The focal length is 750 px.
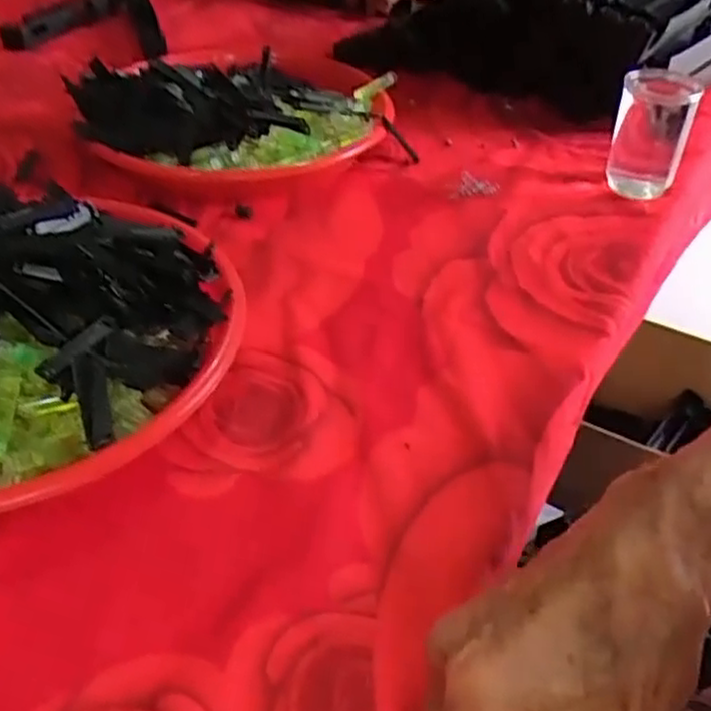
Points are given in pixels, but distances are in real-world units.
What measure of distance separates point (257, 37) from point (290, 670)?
0.717 m

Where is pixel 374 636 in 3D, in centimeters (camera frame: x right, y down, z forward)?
(0.7, 11.3, 30.2)

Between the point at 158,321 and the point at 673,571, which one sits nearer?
the point at 673,571

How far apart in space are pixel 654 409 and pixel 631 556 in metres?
0.880

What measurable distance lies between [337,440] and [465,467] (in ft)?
0.210

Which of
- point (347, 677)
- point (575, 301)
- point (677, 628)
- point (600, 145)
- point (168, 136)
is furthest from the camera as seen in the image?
point (600, 145)

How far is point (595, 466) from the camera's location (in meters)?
0.820

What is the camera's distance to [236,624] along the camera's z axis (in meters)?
0.303

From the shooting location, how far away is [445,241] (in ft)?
1.701

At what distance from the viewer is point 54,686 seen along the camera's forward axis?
0.284m

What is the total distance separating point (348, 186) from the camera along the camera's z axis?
55.8cm

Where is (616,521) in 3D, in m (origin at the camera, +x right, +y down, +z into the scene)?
(0.084, 0.054, 0.243)

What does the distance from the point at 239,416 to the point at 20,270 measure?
0.132m

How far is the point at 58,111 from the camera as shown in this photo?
658mm

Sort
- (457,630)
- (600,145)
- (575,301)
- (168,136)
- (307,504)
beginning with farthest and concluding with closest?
(600,145)
(168,136)
(575,301)
(307,504)
(457,630)

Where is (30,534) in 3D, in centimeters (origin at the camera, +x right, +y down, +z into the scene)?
(-14.4, 7.9, 33.3)

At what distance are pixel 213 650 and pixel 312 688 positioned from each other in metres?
0.042

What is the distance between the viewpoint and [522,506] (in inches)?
14.43

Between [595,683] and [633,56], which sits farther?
[633,56]

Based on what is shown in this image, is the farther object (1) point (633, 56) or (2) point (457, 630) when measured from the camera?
(1) point (633, 56)

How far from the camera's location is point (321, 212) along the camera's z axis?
531 millimetres

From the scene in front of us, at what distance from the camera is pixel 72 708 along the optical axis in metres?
0.278

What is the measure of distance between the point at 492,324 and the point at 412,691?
0.752ft
